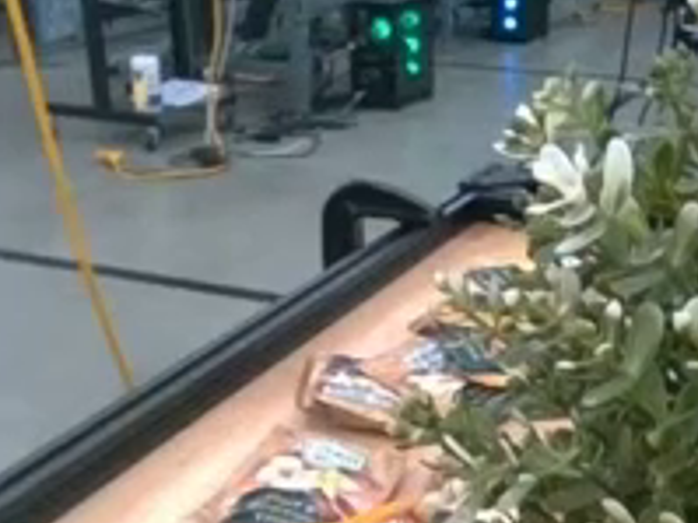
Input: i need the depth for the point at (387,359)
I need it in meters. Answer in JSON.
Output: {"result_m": 0.57}
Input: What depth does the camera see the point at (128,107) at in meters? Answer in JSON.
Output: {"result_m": 4.34}
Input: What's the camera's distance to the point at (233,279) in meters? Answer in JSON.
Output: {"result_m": 3.02}
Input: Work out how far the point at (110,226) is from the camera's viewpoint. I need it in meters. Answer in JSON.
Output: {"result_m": 3.47}
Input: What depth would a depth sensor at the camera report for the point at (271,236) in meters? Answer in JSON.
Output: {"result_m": 3.34}
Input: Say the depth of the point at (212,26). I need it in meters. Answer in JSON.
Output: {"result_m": 4.16}
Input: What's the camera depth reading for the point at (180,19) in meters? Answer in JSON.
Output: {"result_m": 4.10}
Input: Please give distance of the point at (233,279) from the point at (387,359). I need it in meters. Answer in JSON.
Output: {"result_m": 2.47}
